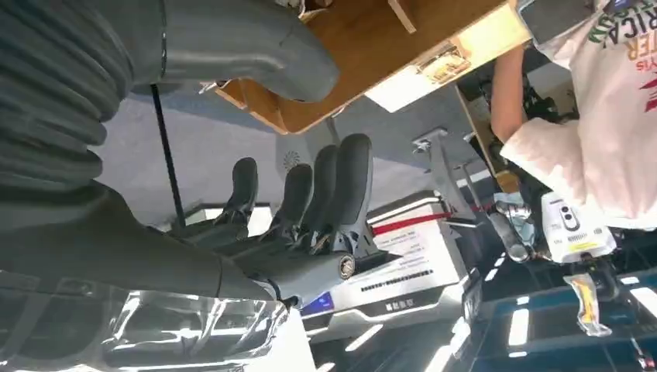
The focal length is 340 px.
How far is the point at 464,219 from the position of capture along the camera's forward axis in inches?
121.68

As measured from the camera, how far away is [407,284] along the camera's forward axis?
606.3 cm

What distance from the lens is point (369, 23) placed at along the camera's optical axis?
0.656ft

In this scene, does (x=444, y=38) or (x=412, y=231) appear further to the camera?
(x=412, y=231)

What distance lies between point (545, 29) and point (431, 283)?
6049mm

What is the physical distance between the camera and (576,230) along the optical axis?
1.662 metres

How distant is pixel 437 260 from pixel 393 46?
20.522ft

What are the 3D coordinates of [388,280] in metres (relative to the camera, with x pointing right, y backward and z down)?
(1.081, -6.120, 1.673)

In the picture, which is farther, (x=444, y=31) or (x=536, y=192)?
(x=536, y=192)

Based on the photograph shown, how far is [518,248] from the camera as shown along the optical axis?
183.0 cm

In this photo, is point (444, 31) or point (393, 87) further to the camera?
point (393, 87)

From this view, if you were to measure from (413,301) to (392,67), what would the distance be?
20.951 feet

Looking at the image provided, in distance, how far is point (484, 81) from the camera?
7.146 ft

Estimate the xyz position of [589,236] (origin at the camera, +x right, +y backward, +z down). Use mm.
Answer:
(1287, -1641, 238)

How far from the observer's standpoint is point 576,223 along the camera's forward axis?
5.458ft

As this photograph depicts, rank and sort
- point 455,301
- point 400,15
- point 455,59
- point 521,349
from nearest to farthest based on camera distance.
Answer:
point 400,15 < point 455,59 < point 521,349 < point 455,301

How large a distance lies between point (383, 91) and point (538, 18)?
224mm

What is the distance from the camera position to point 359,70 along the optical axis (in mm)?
199

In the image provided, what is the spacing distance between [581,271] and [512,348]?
2709 millimetres

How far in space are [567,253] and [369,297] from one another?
15.785 ft

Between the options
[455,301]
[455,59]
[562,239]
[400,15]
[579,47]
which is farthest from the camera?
[455,301]

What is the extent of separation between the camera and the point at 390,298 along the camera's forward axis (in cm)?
609.9

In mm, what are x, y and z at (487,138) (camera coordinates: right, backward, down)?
(1079, -2273, -344)
